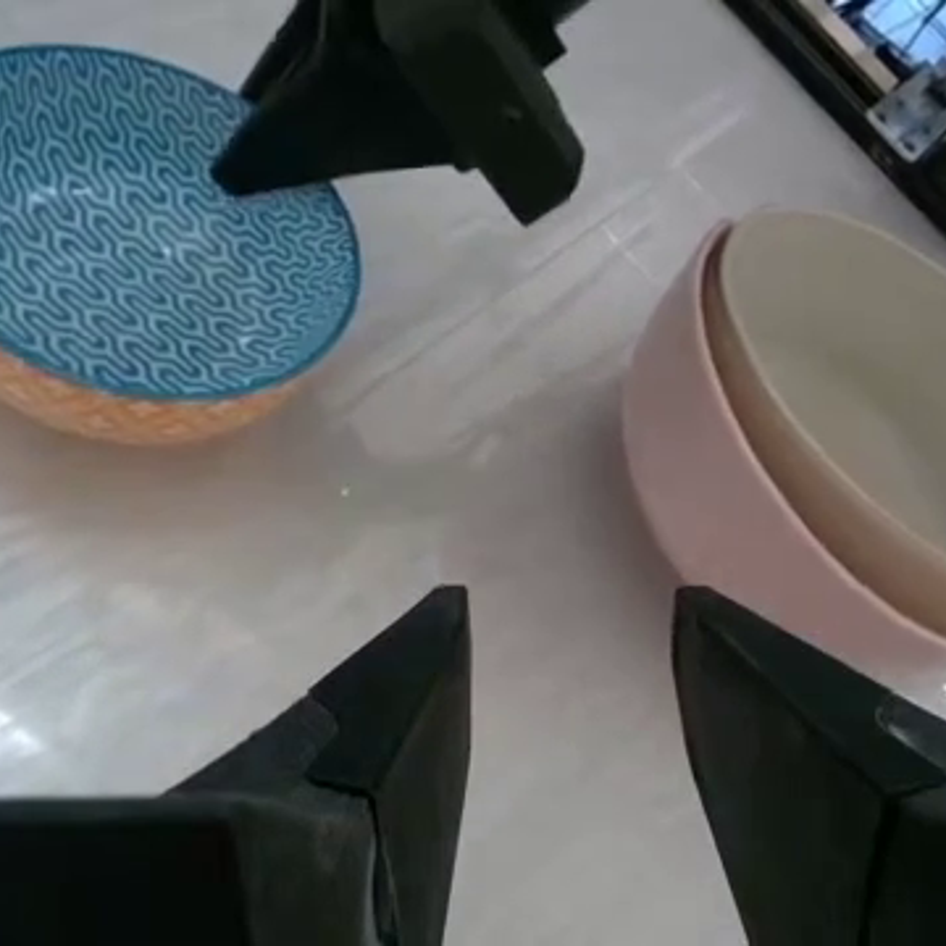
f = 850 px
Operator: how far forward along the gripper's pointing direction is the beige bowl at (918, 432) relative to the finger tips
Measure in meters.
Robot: 0.249
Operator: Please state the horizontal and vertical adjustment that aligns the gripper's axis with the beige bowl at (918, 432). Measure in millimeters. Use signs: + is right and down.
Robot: [169, 47]
